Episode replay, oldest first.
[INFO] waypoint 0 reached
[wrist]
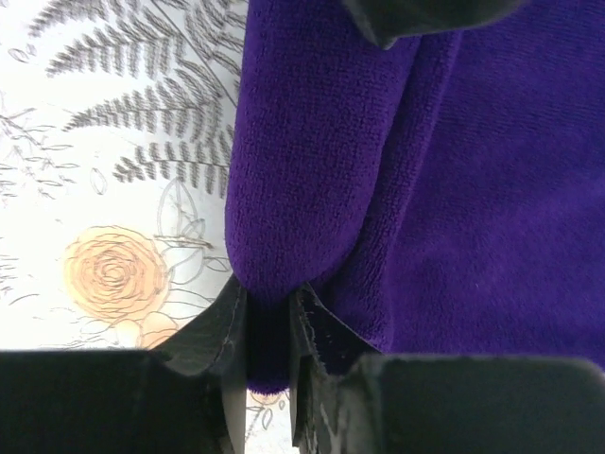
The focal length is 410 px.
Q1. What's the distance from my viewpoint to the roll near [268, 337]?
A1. around 127 millimetres

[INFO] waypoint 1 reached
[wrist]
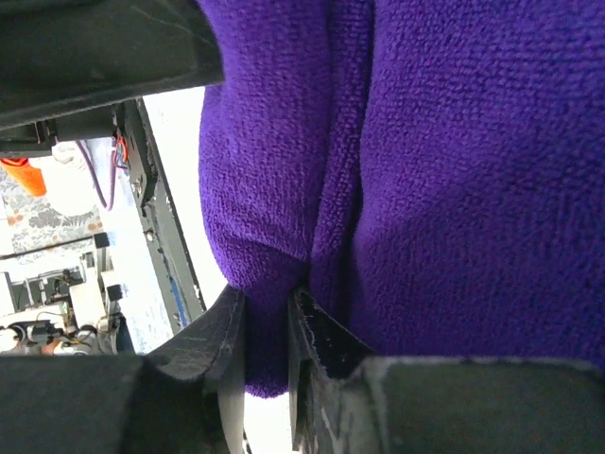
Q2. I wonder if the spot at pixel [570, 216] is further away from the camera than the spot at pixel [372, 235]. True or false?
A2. false

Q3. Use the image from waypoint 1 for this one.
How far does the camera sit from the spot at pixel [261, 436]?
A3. around 254 millimetres

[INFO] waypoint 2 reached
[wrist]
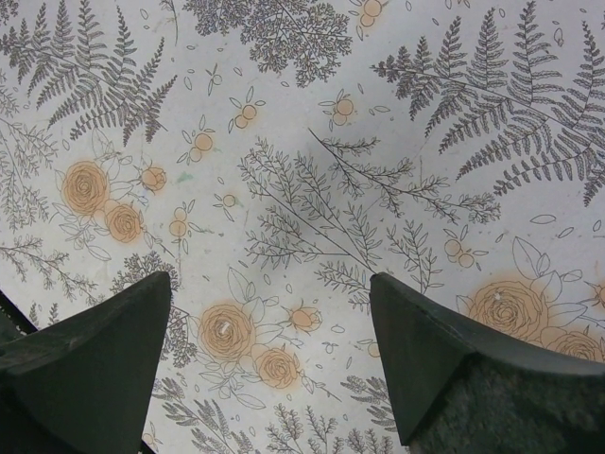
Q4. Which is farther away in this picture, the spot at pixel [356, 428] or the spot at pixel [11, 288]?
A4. the spot at pixel [11, 288]

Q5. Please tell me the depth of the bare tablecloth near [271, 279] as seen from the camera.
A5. around 266 millimetres

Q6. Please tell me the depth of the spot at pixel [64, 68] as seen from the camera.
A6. around 287 millimetres

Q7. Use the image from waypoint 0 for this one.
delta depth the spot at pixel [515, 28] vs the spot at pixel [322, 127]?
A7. around 25 millimetres

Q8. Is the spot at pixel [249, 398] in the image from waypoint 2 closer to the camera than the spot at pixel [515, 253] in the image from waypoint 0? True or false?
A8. false

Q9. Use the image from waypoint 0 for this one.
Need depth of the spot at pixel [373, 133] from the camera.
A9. around 119 millimetres

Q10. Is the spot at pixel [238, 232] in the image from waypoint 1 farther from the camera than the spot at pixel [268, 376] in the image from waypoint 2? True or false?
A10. false

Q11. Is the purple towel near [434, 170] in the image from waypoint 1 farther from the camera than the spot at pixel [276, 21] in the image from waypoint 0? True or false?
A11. false

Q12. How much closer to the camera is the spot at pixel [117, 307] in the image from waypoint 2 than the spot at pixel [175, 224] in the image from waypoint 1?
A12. 222 millimetres

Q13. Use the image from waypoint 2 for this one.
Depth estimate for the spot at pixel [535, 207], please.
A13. around 238 millimetres

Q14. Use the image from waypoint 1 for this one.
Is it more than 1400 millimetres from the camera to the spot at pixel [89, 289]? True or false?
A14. false

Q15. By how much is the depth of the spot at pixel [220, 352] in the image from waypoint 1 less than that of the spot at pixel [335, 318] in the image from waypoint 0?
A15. 23 millimetres

